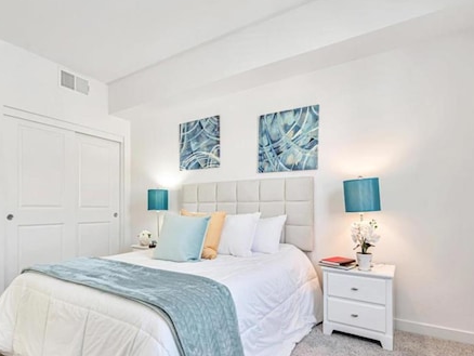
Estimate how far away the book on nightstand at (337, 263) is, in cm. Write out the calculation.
Endpoints: (319, 261), (356, 264)
Real size: about 31.0 cm
Size in pixels = sqrt((356 - 319)^2 + (264 - 261)^2) = 37 px
Focal length: about 300 px
Depth = focal length * real size / size in pixels = 300 * 31.0 / 37 = 251.4 cm
